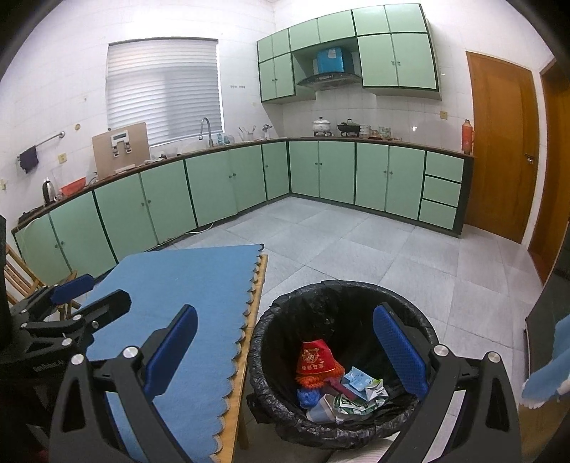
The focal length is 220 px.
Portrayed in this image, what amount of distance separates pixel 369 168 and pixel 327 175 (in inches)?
20.84

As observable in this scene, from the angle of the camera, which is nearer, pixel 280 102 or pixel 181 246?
pixel 181 246

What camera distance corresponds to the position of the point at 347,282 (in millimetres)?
470

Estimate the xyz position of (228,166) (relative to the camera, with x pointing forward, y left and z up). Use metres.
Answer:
(2.074, 0.582, 0.772)

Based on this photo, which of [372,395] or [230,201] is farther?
[230,201]

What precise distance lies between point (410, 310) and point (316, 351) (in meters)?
0.220

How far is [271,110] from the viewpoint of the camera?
285.2cm

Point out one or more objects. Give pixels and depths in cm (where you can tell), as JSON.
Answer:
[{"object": "bench", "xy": [245, 340]}, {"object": "black-lined trash bin", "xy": [270, 327], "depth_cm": 37.7}, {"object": "tiled floor", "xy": [356, 242], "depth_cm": 168.3}, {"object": "mat", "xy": [202, 285], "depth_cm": 52.2}]

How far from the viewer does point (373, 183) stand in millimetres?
2045

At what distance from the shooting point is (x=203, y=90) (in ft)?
6.649

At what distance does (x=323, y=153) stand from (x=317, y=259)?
1.376m

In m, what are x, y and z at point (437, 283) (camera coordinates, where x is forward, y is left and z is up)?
(1.148, -0.978, -0.262)

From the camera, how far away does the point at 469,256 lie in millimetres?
1335

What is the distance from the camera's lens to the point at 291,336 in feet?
1.392

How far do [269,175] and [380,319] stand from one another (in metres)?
2.563

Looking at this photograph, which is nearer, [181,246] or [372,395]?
[372,395]

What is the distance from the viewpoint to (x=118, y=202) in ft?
4.478

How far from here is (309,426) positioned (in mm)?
206
